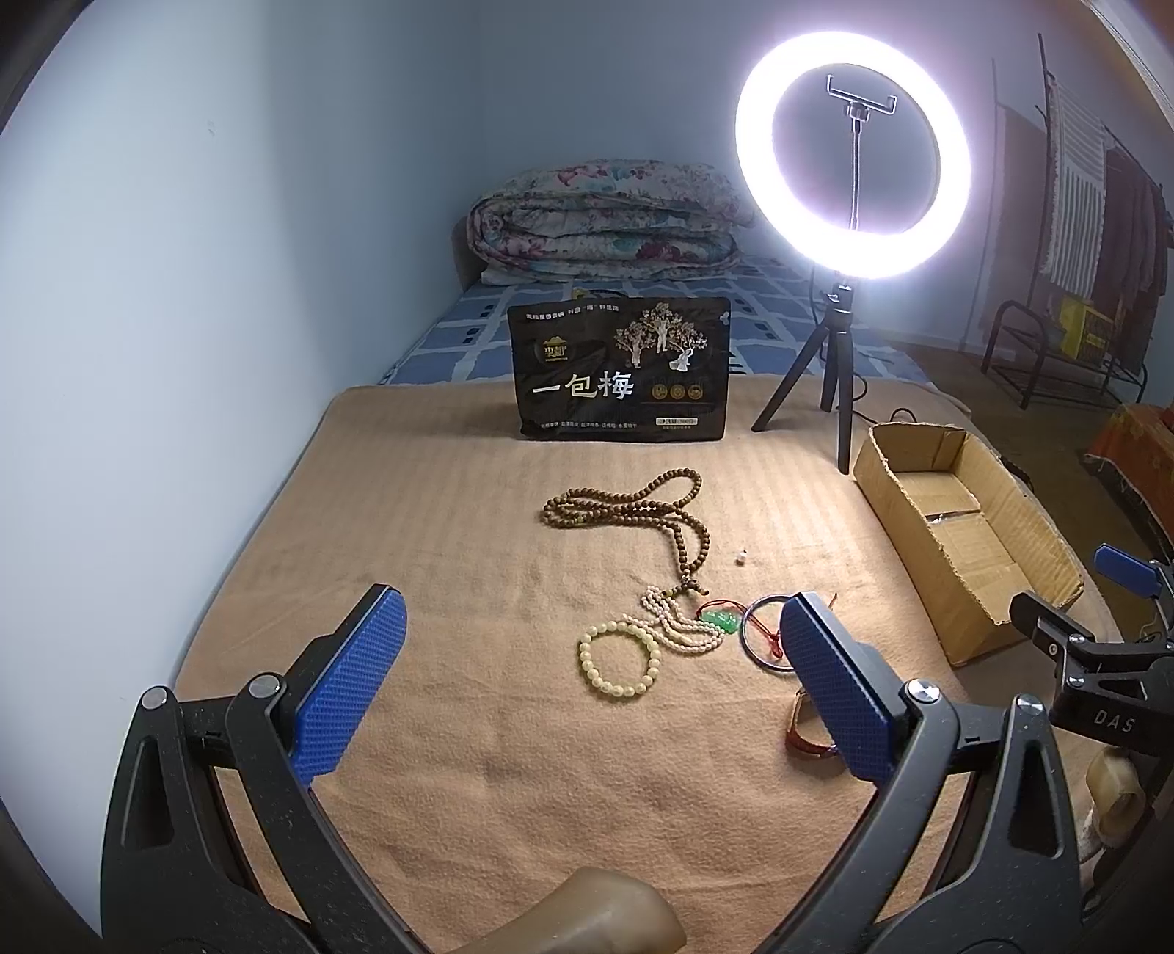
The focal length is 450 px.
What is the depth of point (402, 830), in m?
0.190
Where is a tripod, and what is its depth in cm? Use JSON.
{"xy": [833, 329], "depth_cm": 42.3}
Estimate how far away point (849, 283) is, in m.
0.395
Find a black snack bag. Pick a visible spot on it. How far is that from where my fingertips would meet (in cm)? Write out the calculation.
Where the fingertips would meet: pixel (587, 580), depth ≈ 13.1 cm
Black snack bag: pixel (601, 369), depth ≈ 48.5 cm
Forward = object depth − fingertip depth = 48.5 − 13.1 = 35.4 cm
Right of the fingertips ≈ 1.5 cm
Down from the fingertips ≈ -13.6 cm
Total distance = √(forward² + right² + down²) = √(35.4² + 1.5² + (-13.6)²) = 38.0 cm
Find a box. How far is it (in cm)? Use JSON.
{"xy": [972, 541], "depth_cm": 33.6}
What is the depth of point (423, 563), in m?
0.368
